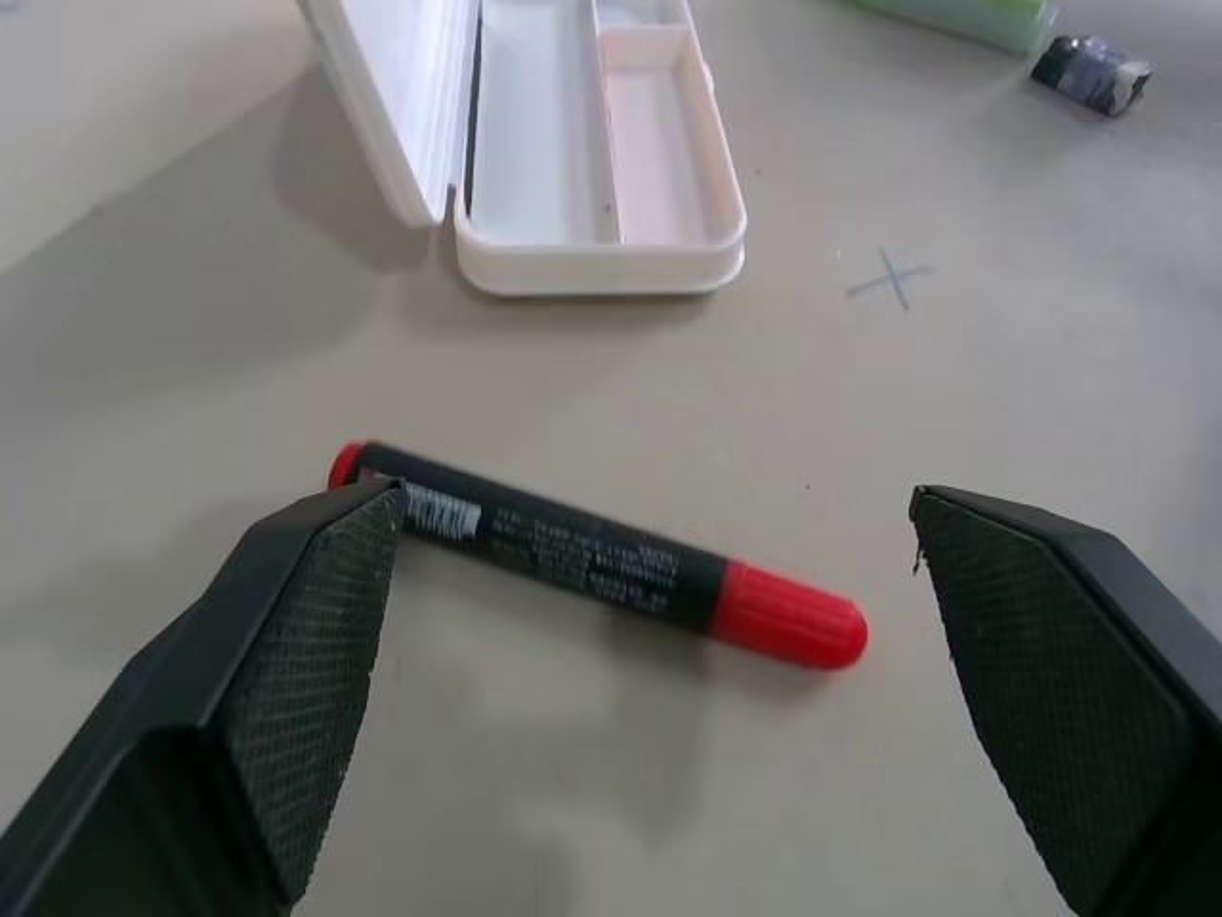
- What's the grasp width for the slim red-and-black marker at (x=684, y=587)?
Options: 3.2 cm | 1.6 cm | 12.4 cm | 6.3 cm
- 1.6 cm
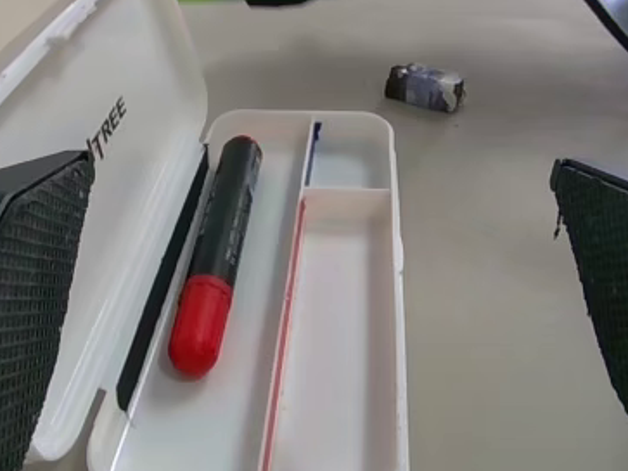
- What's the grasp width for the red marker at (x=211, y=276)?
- 1.7 cm
